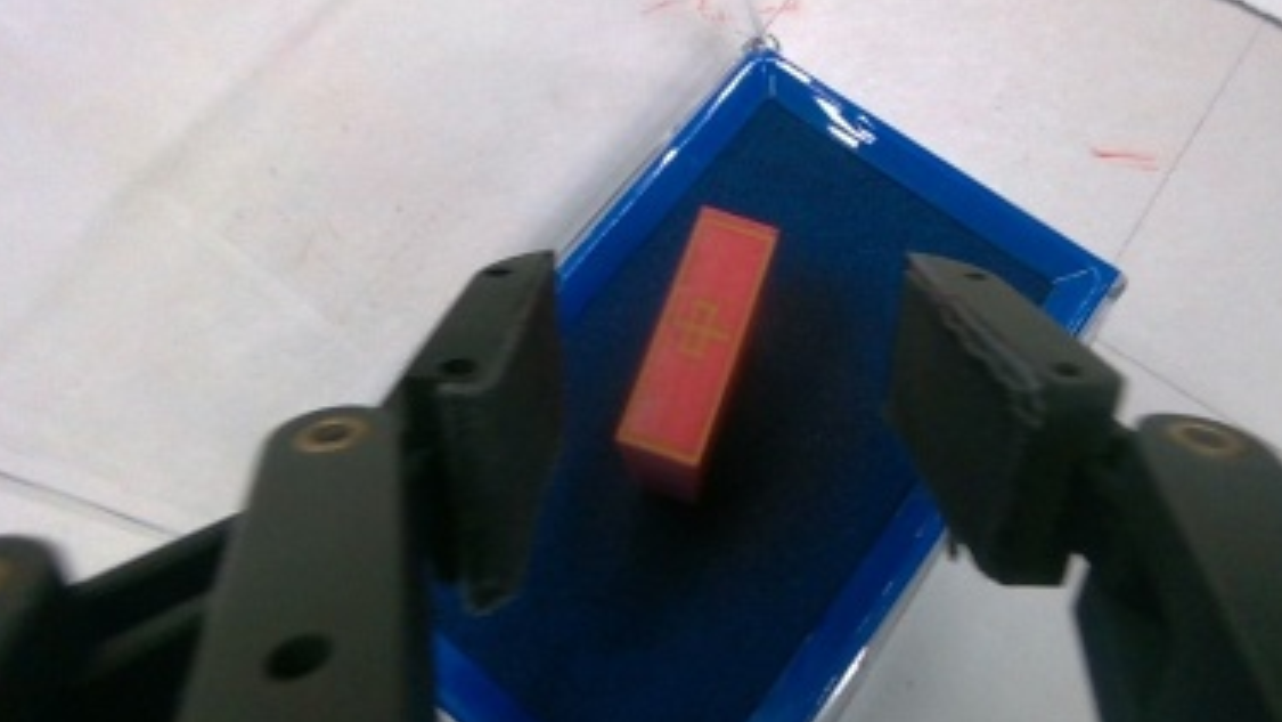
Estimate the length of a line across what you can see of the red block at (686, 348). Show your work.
Actual span ≈ 1.1 cm
Edges: (649, 337), (737, 365)
Span in the image = √((737 − 649)² + (365 − 337)²) = 92 px
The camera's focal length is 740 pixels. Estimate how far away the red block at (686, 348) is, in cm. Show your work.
Distance = focal length × actual span ÷ span in the image = 740 × 1.1 ÷ 92 = 8.8 cm
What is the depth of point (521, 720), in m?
0.119
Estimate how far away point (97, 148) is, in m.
0.166
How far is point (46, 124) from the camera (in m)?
0.168
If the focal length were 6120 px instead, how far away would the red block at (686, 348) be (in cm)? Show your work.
Distance = focal length × actual span ÷ span in the image = 6120 × 1.1 ÷ 92 = 73.2 cm
